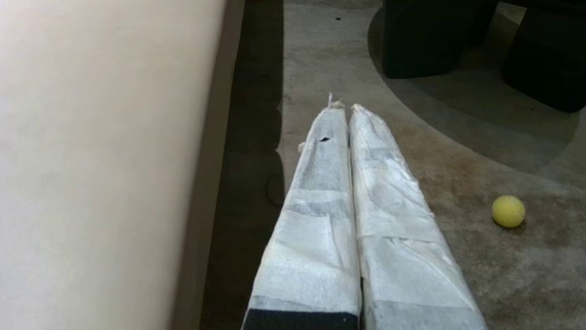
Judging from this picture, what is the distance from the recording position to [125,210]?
0.403 meters

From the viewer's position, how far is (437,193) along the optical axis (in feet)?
3.296

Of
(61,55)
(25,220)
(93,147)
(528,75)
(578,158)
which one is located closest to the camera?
(25,220)

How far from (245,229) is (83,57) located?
1.573 ft

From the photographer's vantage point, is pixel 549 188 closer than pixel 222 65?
No

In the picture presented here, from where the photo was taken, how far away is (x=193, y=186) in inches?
17.69

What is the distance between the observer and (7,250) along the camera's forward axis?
0.364 m

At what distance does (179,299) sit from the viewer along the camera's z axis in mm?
374

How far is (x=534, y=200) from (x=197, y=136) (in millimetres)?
841

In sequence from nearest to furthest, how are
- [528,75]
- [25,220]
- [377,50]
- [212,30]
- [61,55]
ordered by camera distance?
[25,220] < [61,55] < [212,30] < [528,75] < [377,50]

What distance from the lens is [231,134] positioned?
109.6cm

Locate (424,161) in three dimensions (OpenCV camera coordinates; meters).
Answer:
(0.317, -0.008, 1.073)

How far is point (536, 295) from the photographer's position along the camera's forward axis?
2.776 ft

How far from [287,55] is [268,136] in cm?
36.5

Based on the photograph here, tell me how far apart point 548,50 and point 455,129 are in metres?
0.336

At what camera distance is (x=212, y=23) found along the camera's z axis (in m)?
0.649

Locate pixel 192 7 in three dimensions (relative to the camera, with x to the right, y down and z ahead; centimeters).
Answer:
(-15.3, -24.0, 67.1)

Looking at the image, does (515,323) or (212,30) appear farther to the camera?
(515,323)

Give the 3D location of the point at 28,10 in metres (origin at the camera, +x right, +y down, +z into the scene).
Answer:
(-0.375, -0.219, 0.628)

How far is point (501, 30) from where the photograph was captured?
1.515 m

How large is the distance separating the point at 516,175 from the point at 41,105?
3.267 ft

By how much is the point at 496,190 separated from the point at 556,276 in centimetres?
22.3
